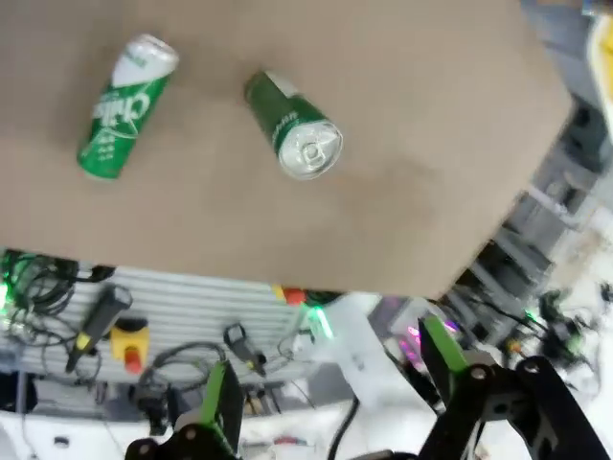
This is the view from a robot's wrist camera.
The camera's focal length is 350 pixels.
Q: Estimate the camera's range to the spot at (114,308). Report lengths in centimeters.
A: 55.7 centimetres
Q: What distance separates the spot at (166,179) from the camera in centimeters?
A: 36.2 centimetres
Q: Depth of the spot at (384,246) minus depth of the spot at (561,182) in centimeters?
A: -158.7 centimetres
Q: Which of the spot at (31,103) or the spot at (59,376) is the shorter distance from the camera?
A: the spot at (31,103)
